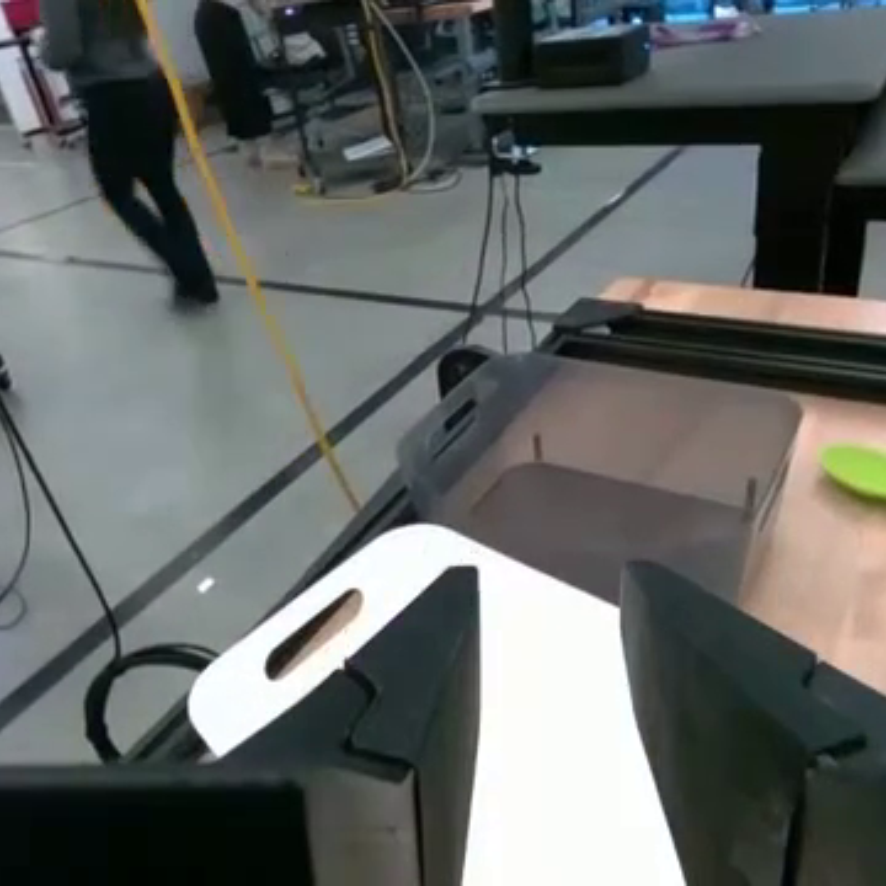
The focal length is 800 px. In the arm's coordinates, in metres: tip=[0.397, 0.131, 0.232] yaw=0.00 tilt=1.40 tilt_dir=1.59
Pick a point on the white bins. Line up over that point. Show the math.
White bins: at (636, 493)
Where the gripper would land: below the picture
Gap right in the picture: about 0.068 m
Gap up in the picture: about 0.332 m
Picture right, in the arm's axes = (cos(yaw), sin(yaw)) = (cos(0.00), sin(0.00)) = (1.000, 0.000)
Picture up, in the arm's axes = (-sin(yaw), cos(yaw)) = (0.000, 1.000)
Move = gap right * picture right + gap up * picture up = 0.068 * (1.000, 0.000) + 0.332 * (0.000, 1.000) = (0.068, 0.332) m
Target = tip + move = (0.397, 0.131) + (0.068, 0.332) = (0.465, 0.463) m
Length of the move = sqrt(0.068^2 + 0.332^2) = 0.339 m
Lined up already (within 0.02 m)? 0.339 >= 0.02, so no
